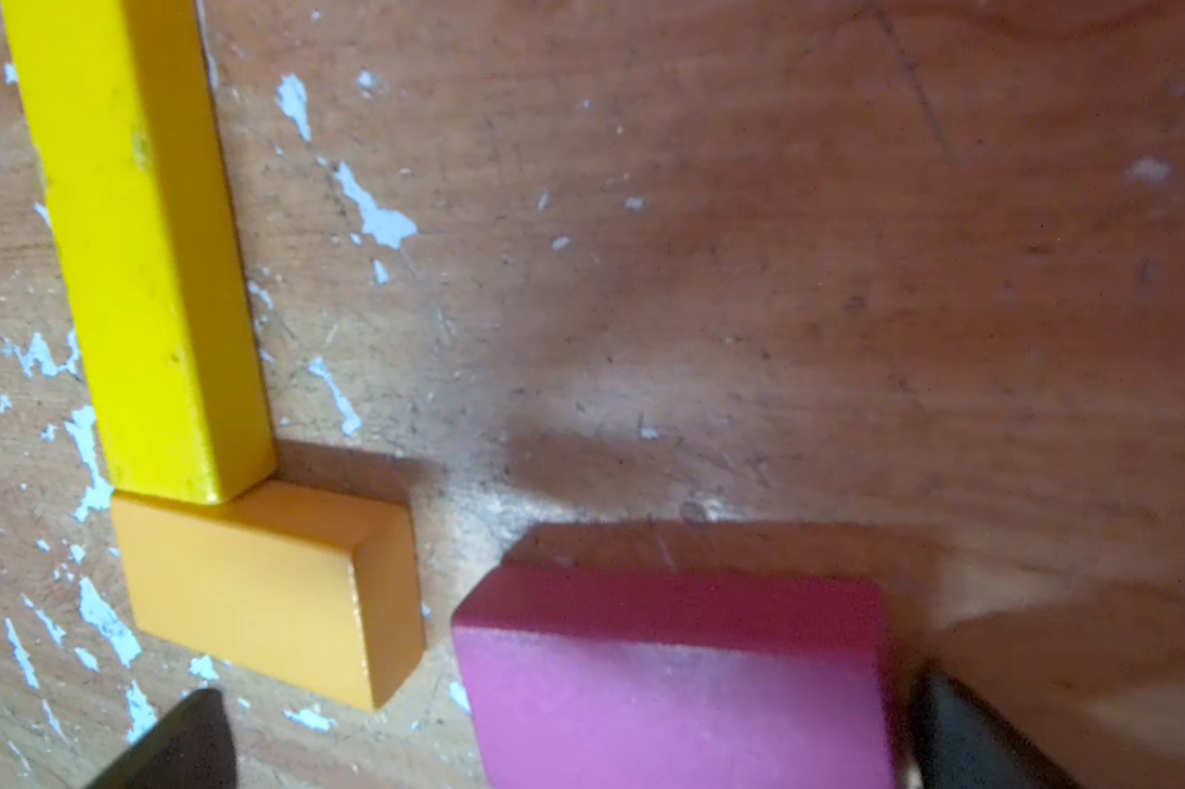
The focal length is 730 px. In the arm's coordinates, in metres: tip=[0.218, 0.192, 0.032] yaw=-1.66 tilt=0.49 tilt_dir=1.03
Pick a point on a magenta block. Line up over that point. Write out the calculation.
Magenta block: pixel (682, 711)
Where the gripper would land: (596, 697)
Gap right in the image ~ 0.012 m
Gap up in the image ~ 0.002 m
Image right, in the arm's axes = (cos(yaw), sin(yaw)) = (cos(-1.66), sin(-1.66)) = (-0.089, -0.996)
Image up, in the arm's axes = (-sin(yaw), cos(yaw)) = (0.996, -0.089)
Move = gap right * image right + gap up * image up = 0.012 * (-0.089, -0.996) + 0.002 * (0.996, -0.089) = (0.001, -0.012) m
Target = tip + move = (0.218, 0.192) + (0.001, -0.012) = (0.219, 0.180) m
Length of the move = sqrt(0.001**2 + (-0.012)**2) = 0.012 m
Lined up before the move (within 0.02 m)? 0.012 < 0.02, so yes
